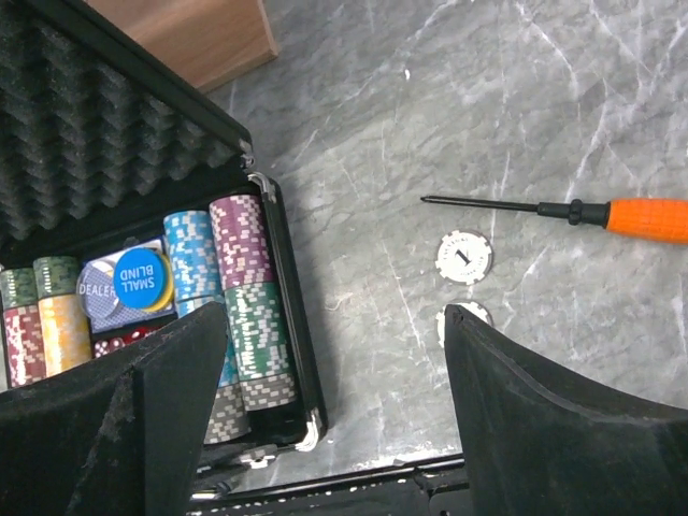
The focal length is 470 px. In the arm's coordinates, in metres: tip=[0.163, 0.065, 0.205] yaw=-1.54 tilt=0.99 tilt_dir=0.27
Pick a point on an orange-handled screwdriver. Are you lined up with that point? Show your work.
Orange-handled screwdriver: pixel (672, 220)
Going straight down, the gripper lands at: (439, 302)
Gap right in the image ≈ 0.143 m
Gap up in the image ≈ 0.050 m
Image right, in the arm's axes = (cos(yaw), sin(yaw)) = (cos(-1.54), sin(-1.54)) = (0.031, -1.000)
Image up, in the arm's axes = (-sin(yaw), cos(yaw)) = (1.000, 0.031)
Move = gap right × image right + gap up × image up = 0.143 × (0.031, -1.000) + 0.050 × (1.000, 0.031) = (0.054, -0.141) m
Target = tip + move = (0.163, 0.065) + (0.054, -0.141) = (0.217, -0.076) m
Length of the move = √(0.054² + (-0.141)²) = 0.151 m
Lined up (within 0.02 m)? 0.151 ≥ 0.02, so no
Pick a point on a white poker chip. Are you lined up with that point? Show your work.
White poker chip: pixel (463, 262)
Going straight down, the gripper lands at: (439, 302)
Gap right in the image ≈ 0.018 m
Gap up in the image ≈ 0.028 m
Image right, in the arm's axes = (cos(yaw), sin(yaw)) = (cos(-1.54), sin(-1.54)) = (0.031, -1.000)
Image up, in the arm's axes = (-sin(yaw), cos(yaw)) = (1.000, 0.031)
Move = gap right × image right + gap up × image up = 0.018 × (0.031, -1.000) + 0.028 × (1.000, 0.031) = (0.029, -0.017) m
Target = tip + move = (0.163, 0.065) + (0.029, -0.017) = (0.192, 0.048) m
Length of the move = √(0.029² + (-0.017)²) = 0.034 m
Lined up (within 0.02 m)? 0.034 ≥ 0.02, so no
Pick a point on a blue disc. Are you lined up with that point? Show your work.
Blue disc: pixel (141, 274)
Going straight down, the gripper lands at: (439, 302)
Gap right in the image ≈ -0.232 m
Gap up in the image ≈ 0.022 m
Image right, in the arm's axes = (cos(yaw), sin(yaw)) = (cos(-1.54), sin(-1.54)) = (0.031, -1.000)
Image up, in the arm's axes = (-sin(yaw), cos(yaw)) = (1.000, 0.031)
Move = gap right × image right + gap up × image up = -0.232 × (0.031, -1.000) + 0.022 × (1.000, 0.031) = (0.015, 0.233) m
Target = tip + move = (0.163, 0.065) + (0.015, 0.233) = (0.178, 0.298) m
Length of the move = √(0.015² + 0.233²) = 0.233 m
Lined up (within 0.02 m)? 0.233 ≥ 0.02, so no
